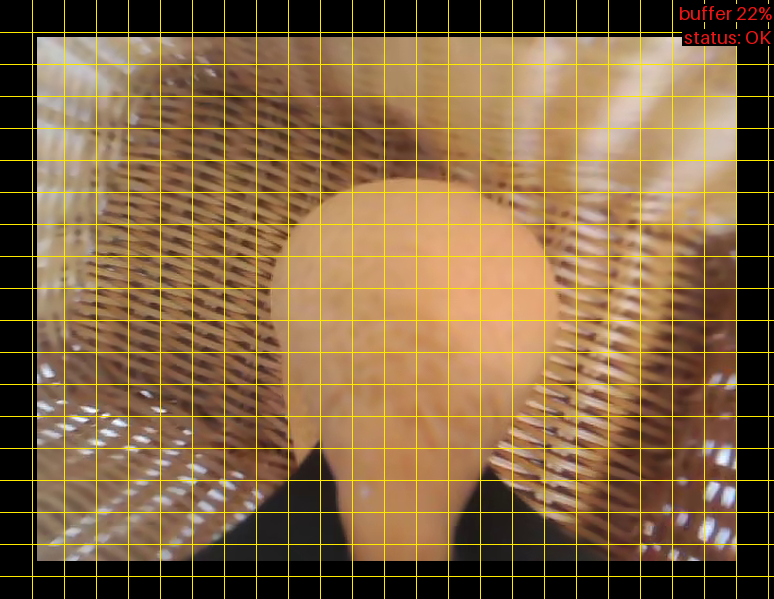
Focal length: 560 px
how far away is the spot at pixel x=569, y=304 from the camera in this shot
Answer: 17.3cm
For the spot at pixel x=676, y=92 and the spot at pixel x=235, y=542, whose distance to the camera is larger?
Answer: the spot at pixel x=676, y=92
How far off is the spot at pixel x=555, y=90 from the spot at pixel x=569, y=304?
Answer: 6.7cm
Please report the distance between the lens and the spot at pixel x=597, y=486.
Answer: 17.0cm
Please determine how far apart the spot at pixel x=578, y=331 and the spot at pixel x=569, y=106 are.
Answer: 6.9cm
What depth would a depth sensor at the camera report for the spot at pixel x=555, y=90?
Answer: 13.4cm
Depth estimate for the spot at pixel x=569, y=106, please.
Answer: 13.8cm
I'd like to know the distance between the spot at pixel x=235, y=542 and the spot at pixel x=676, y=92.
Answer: 12.2cm
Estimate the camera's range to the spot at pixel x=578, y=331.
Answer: 17.3cm
